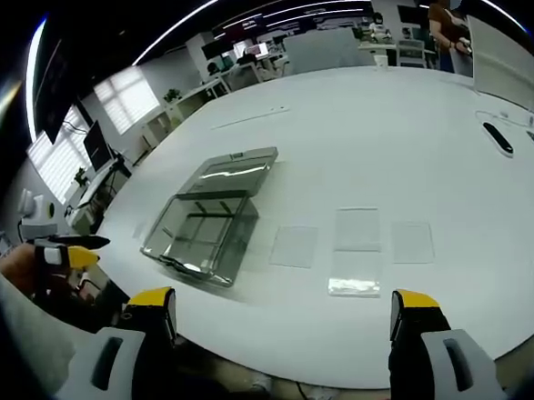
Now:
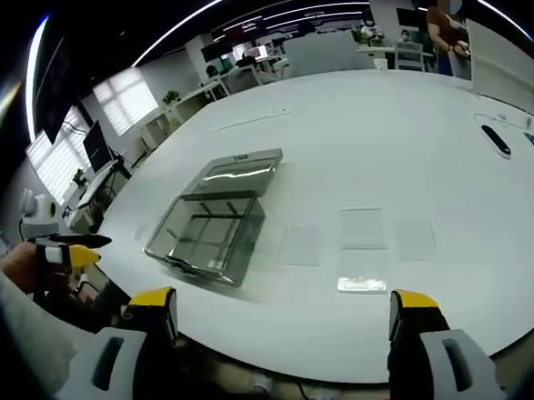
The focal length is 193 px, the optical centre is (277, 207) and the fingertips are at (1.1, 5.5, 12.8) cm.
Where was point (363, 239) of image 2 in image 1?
[358, 240]
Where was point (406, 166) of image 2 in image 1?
[404, 164]
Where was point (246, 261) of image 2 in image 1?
[238, 261]
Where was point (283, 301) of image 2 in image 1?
[274, 302]
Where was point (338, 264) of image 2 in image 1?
[332, 265]
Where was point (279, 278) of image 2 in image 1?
[272, 279]
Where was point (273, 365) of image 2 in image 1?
[268, 367]
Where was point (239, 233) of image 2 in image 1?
[230, 232]
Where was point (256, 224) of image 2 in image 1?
[248, 223]
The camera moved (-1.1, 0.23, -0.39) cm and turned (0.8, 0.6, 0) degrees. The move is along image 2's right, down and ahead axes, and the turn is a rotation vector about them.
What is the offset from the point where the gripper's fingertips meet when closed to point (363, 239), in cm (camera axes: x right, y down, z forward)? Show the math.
Match in image 1: (358, 240)
Lens distortion: small
Corrected for the turn = (358, 240) rotated by (-0.8, -0.6, 0) degrees = (356, 243)
Parallax in x = 356 - 363 = -7 px, too small to triangulate
Depth by eye ~ 20.0 cm
Right of the camera ~ 9.7 cm
Down from the camera ~ 3.7 cm
Offset = (right, down, depth) - fingertips = (9.7, 3.7, 20.0) - (1.1, 5.5, 12.8) = (8.6, -1.8, 7.2) cm
If I closed now, would that point be between the fingertips? no
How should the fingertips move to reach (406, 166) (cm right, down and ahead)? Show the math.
Match in image 1: (404, 164)
Lens distortion: too large to triangulate
Depth by eye ~ 24.8 cm
Right of the camera ~ 20.2 cm
Down from the camera ~ -6.3 cm
Offset = (right, down, depth) - fingertips = (20.2, -6.3, 24.8) - (1.1, 5.5, 12.8) = (19.1, -11.8, 12.0) cm
If I closed now, would that point be between the fingertips? no
